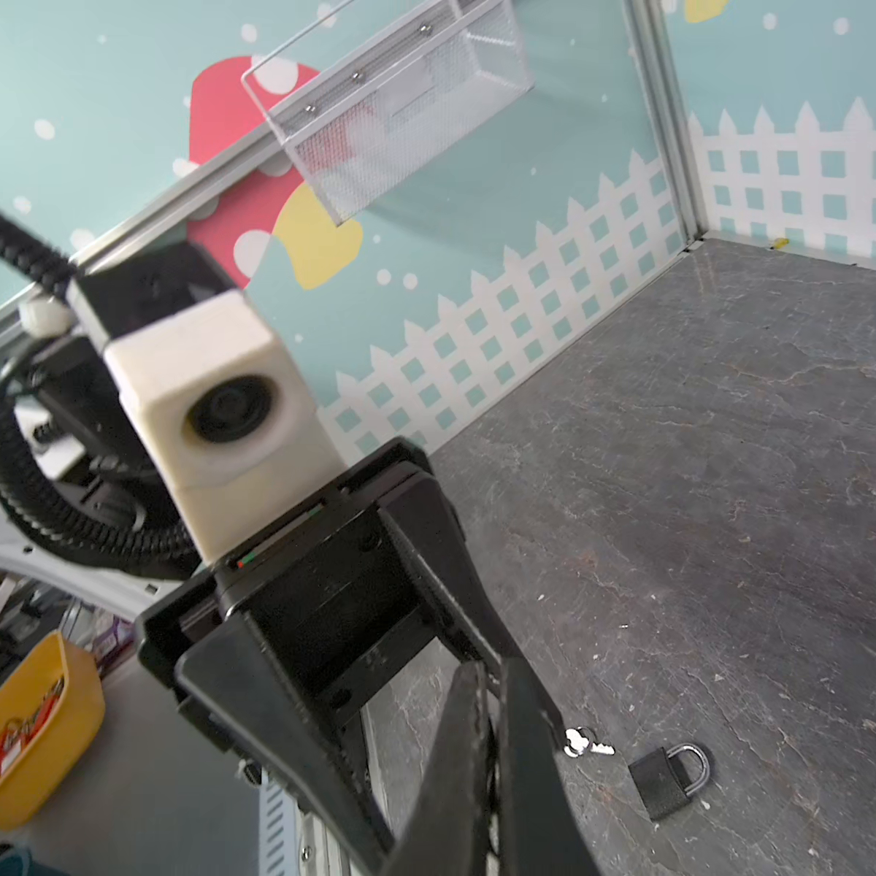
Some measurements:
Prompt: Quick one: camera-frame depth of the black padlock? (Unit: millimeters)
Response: 322

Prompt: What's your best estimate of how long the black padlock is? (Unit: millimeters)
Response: 51

